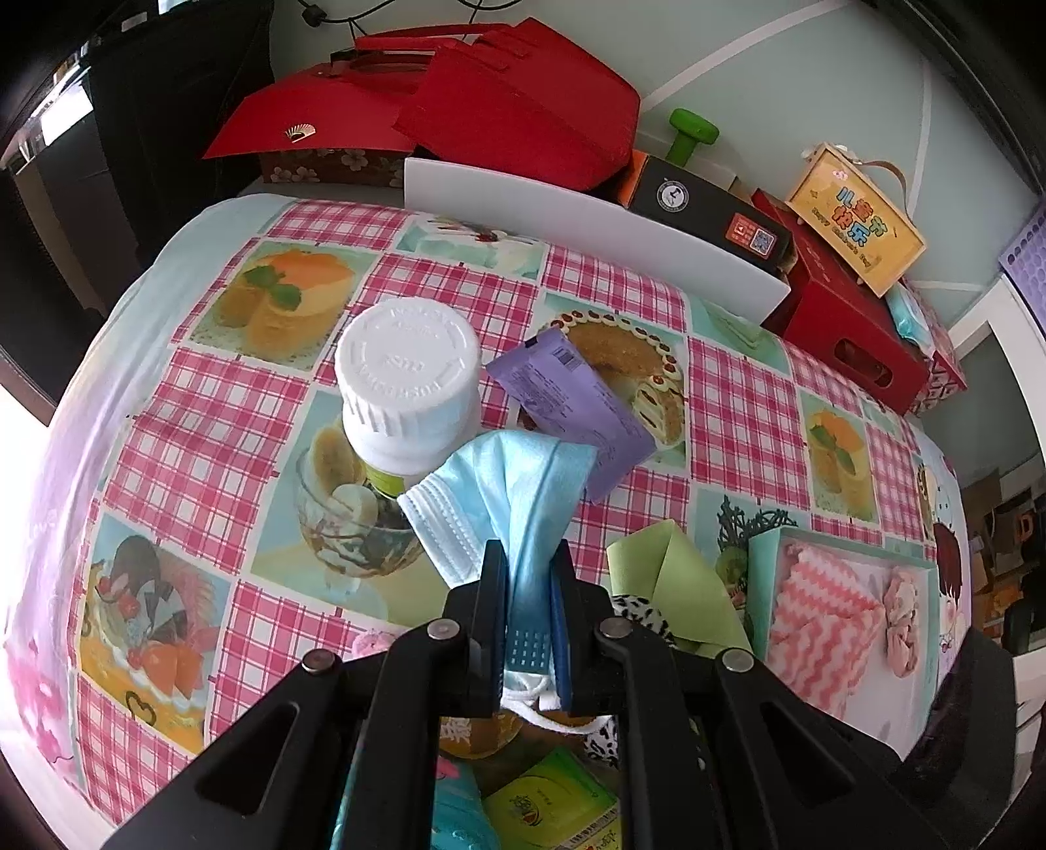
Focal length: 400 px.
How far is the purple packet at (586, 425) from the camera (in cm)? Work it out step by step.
True size ≈ 10.0 cm
Opposite edges: (523, 345), (625, 474)
Apparent size = √((625 - 523)² + (474 - 345)²) = 164 px
Depth = focal length × true size / apparent size = 400 × 10.0 / 164 = 24.4 cm
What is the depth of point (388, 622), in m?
0.179
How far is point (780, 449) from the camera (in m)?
0.273
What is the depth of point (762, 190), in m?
0.453
